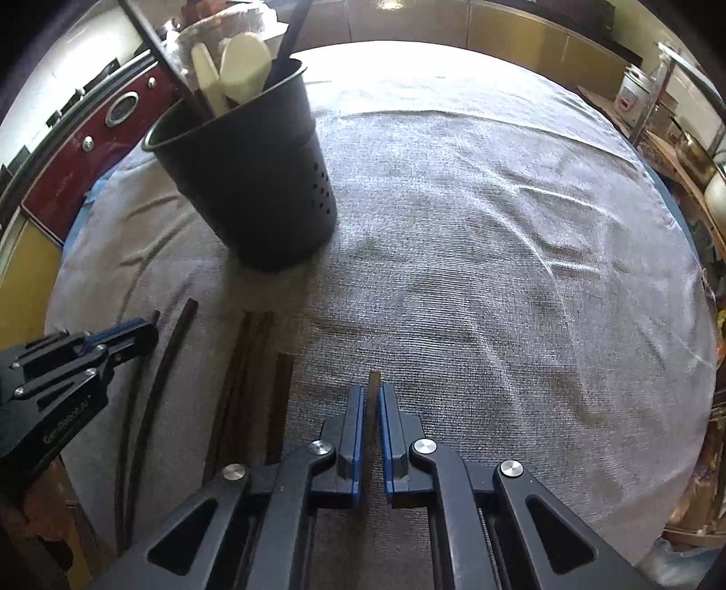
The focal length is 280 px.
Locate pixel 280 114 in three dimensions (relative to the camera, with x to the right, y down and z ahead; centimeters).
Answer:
(-3.3, -7.7, 8.0)

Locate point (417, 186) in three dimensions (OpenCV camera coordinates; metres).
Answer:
(0.035, -0.093, 0.176)

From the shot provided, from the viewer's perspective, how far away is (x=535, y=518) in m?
0.052

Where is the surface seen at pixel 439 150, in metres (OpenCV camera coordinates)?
(0.058, -0.137, 0.191)

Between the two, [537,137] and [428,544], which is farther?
[537,137]

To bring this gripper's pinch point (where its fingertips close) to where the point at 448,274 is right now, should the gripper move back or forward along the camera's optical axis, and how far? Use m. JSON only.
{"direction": "forward", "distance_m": 0.020}

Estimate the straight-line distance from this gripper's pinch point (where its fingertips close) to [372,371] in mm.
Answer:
13

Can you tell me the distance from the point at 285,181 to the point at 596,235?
21.6cm

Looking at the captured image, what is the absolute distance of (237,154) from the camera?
0.083m

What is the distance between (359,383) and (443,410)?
43 mm

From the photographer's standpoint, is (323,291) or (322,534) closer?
(322,534)

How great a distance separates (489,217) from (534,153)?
114 millimetres

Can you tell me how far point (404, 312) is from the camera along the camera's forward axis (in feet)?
0.473

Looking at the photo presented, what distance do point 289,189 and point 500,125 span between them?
0.773 feet

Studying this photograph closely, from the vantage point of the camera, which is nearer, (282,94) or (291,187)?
(282,94)

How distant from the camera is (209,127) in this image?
0.217 feet

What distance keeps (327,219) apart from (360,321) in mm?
62

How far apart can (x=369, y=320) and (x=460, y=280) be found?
0.181 feet

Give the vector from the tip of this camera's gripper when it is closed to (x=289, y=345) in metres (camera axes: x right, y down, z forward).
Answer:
(-0.042, -0.023, 0.013)

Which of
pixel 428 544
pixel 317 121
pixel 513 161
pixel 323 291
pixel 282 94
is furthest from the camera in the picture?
pixel 317 121

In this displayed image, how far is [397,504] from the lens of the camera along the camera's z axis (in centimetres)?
6.7

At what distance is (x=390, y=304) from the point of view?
146 mm

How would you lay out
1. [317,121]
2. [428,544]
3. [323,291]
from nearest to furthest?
[428,544]
[323,291]
[317,121]

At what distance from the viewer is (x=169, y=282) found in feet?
0.545

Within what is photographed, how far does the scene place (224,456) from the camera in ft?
0.400

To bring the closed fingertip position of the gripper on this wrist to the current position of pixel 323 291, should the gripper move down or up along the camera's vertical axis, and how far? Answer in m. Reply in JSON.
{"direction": "up", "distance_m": 0.052}

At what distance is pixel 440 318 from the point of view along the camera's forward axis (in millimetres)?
141
